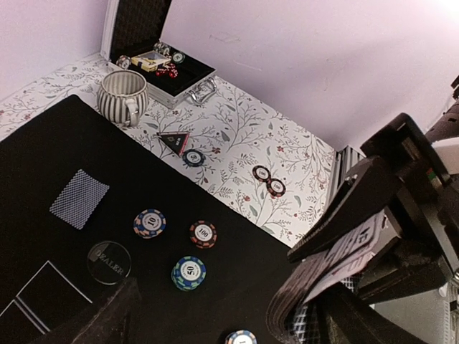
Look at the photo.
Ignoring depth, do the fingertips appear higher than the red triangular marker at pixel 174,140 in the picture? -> no
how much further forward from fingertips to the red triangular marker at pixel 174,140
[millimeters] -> 370
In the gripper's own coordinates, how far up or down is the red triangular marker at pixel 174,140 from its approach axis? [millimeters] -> down 59
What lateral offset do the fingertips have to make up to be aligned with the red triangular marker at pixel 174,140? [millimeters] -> left 101
